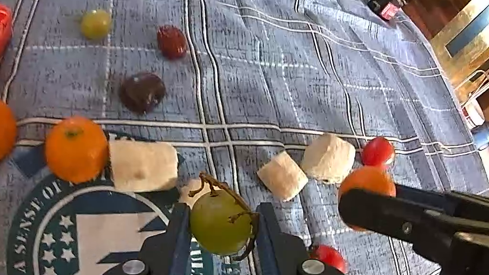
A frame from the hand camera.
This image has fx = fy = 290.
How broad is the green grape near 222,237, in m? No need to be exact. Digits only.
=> 0.03
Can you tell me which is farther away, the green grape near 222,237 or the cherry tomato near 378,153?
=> cherry tomato
